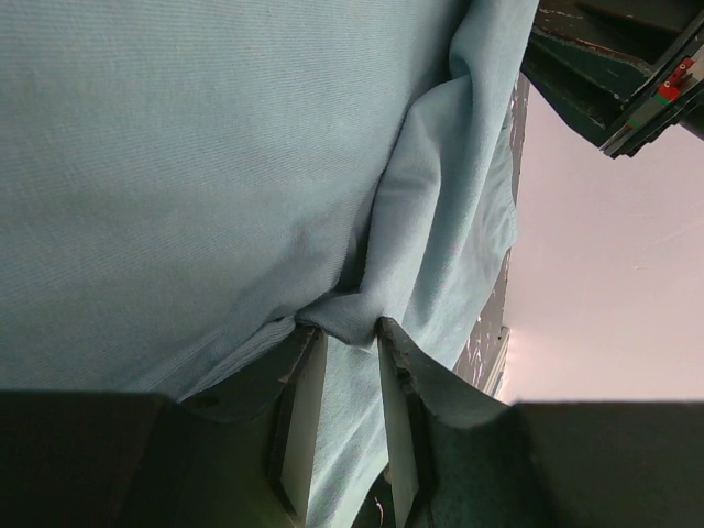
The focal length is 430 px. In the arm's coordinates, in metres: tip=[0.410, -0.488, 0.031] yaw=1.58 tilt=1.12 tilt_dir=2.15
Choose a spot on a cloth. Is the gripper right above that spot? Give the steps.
Cloth: at (228, 171)
Going straight down, the gripper lands at: (348, 323)
Gap right in the image ≈ -0.036 m
Gap up in the image ≈ 0.055 m
Image right, in the arm's axes = (cos(yaw), sin(yaw)) = (cos(1.58), sin(1.58)) = (-0.009, 1.000)
Image up, in the arm's axes = (-sin(yaw), cos(yaw)) = (-1.000, -0.009)
Move = gap right × image right + gap up × image up = -0.036 × (-0.009, 1.000) + 0.055 × (-1.000, -0.009) = (-0.055, -0.036) m
Goal = tip + move = (0.410, -0.488) + (-0.055, -0.036) = (0.355, -0.524) m
Length of the move = √((-0.055)² + (-0.036)²) = 0.066 m
Lined up (within 0.02 m)? 0.066 ≥ 0.02, so no
